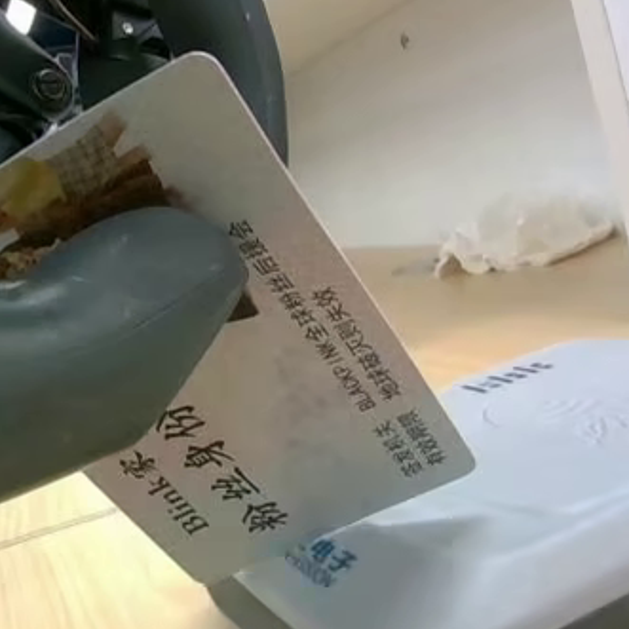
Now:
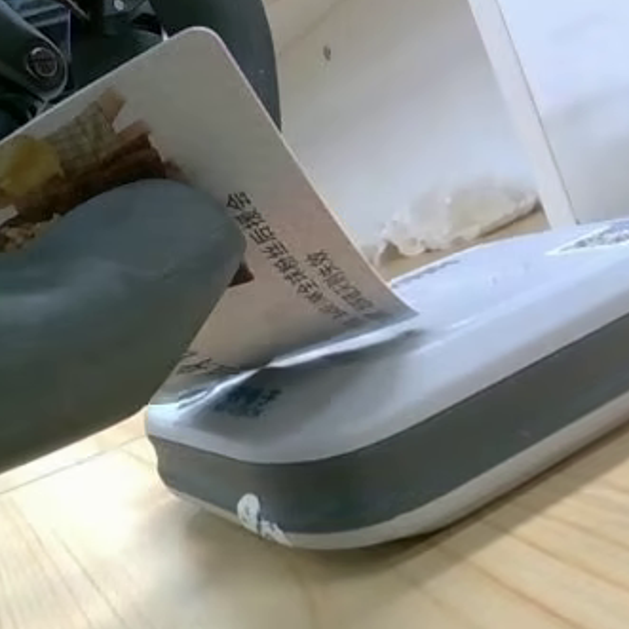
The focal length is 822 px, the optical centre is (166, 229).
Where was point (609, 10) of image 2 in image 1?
out of view
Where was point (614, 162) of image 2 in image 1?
out of view
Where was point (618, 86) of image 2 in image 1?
out of view
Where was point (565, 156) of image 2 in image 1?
out of view
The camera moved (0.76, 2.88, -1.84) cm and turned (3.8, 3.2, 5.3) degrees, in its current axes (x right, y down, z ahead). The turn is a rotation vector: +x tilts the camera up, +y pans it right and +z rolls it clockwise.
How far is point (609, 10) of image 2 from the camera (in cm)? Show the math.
Match in image 1: out of view, so can't triangulate
Depth ≈ 34.6 cm
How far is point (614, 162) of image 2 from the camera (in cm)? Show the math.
Match in image 1: out of view, so can't triangulate
Depth ≈ 33.9 cm
